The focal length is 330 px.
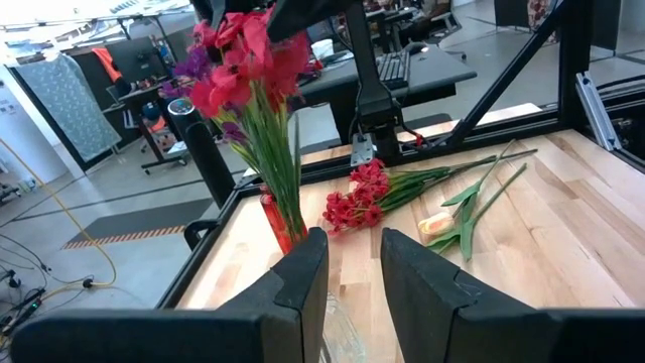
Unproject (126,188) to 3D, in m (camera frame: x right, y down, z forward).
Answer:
(-2.416, 0.042, 3.937)

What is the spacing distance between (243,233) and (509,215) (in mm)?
472

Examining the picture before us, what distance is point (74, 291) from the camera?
227.0 cm

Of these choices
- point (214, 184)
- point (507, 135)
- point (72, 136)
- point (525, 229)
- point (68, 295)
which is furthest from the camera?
point (72, 136)

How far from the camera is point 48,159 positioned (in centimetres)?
485.6

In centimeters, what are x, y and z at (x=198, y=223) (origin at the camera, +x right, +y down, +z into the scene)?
(-26.3, 8.0, 67.3)

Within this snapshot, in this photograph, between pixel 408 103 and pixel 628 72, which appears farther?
pixel 628 72

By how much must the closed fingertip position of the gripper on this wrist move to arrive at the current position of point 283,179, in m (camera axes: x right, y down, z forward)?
(-0.046, -0.023, 0.175)

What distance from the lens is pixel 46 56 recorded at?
4.529 meters

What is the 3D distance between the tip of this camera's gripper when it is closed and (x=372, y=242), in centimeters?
41.7

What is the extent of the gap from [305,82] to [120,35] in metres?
4.928

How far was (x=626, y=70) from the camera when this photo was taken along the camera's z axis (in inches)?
108.30

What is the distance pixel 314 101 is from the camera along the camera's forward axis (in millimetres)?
1007

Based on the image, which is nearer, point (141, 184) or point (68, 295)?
point (68, 295)

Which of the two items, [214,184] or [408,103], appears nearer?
[408,103]

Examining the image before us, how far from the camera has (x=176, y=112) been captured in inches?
59.19

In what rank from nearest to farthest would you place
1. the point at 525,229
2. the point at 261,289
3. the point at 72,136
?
the point at 261,289 → the point at 525,229 → the point at 72,136

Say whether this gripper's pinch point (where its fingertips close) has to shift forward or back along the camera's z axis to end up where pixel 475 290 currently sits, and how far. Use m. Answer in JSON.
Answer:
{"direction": "back", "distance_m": 0.045}

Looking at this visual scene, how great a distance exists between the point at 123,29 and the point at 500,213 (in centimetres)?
543.9

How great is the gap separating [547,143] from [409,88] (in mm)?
439

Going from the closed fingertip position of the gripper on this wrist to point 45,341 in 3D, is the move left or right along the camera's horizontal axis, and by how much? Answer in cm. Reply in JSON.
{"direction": "left", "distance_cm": 4.1}

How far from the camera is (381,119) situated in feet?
2.164

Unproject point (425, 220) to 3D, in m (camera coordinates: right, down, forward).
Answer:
(0.149, 0.053, 0.484)

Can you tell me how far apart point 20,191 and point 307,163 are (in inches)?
230.37

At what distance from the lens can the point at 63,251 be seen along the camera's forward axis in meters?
2.889

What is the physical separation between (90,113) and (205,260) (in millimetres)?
5683

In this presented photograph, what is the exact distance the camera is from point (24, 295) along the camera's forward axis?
2.388 metres
